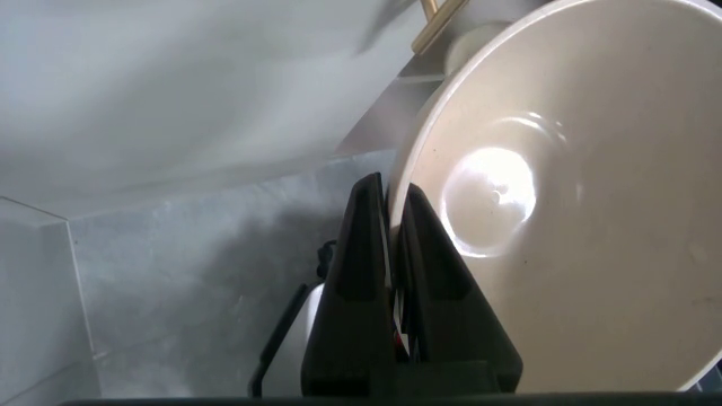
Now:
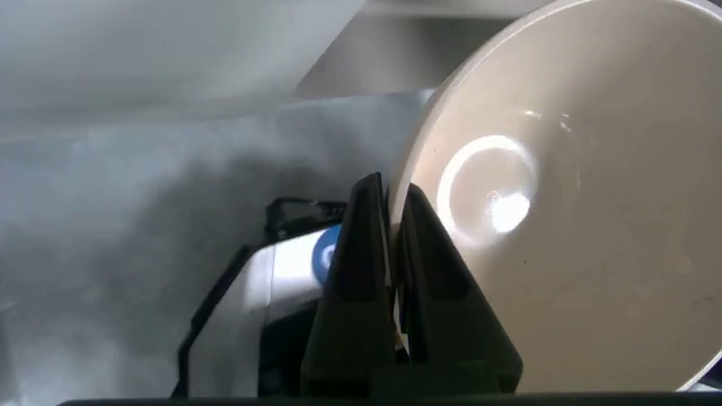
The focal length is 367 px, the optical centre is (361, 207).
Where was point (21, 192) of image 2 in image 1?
[113, 255]
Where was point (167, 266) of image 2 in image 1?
[230, 313]
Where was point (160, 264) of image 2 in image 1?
[224, 312]
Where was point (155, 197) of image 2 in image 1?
[218, 253]
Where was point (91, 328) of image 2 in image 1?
[168, 374]
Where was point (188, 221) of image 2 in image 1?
[247, 272]
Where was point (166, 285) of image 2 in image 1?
[230, 331]
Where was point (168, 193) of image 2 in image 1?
[229, 248]
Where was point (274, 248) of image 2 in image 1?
hidden
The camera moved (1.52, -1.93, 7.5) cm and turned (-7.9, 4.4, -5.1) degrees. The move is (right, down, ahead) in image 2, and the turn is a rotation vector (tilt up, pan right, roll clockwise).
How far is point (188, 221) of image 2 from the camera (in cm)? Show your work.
Same point in image 1: (247, 272)
Lens distortion: small
Without the rotation = (247, 272) rotated by (7.9, -4.4, 5.1) degrees = (214, 210)
Shift in x = 214 - 188 = 26 px
Pixels from centre = 214 - 361 = -147 px
Depth = (focal length * move right - pixels from centre * move ahead) / shift = (367 * 1.52 - (-147) * 7.5) / 26 = (557.84 - (-1102.5)) / 26 = 1660.34 / 26 = 63.9 cm
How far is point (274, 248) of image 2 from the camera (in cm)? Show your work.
Same point in image 1: hidden, so can't triangulate
Depth by eye ≈ 46.8 cm
